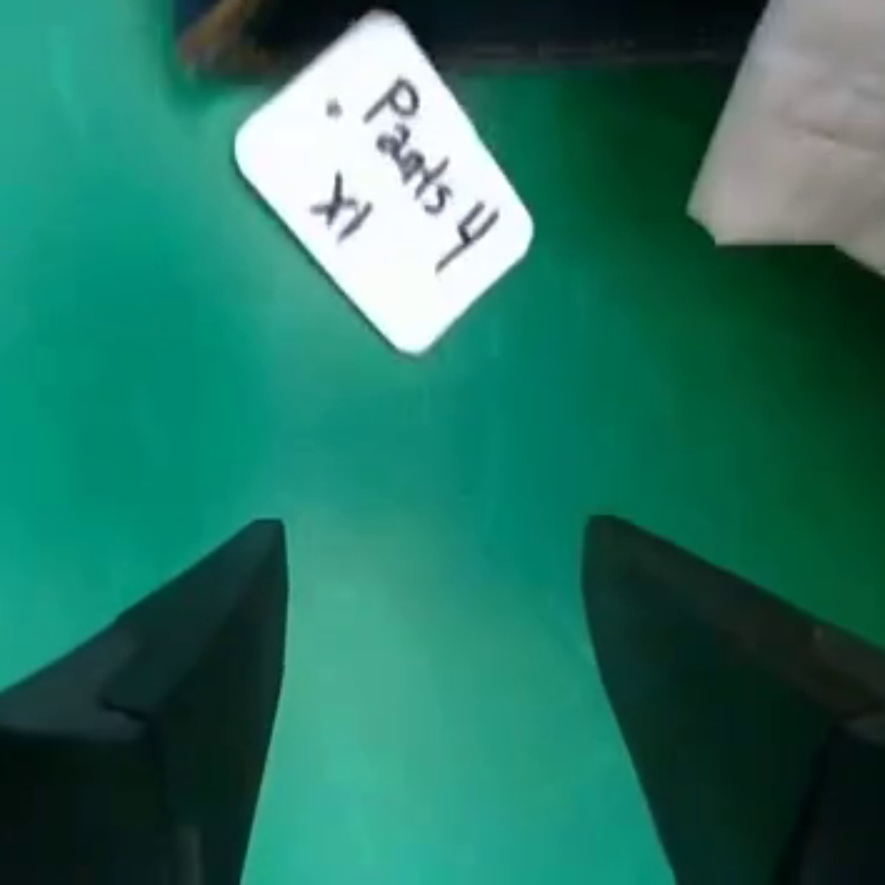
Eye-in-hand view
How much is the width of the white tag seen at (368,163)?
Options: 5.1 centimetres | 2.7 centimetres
5.1 centimetres
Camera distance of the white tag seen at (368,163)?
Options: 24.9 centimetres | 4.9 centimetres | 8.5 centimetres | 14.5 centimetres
14.5 centimetres
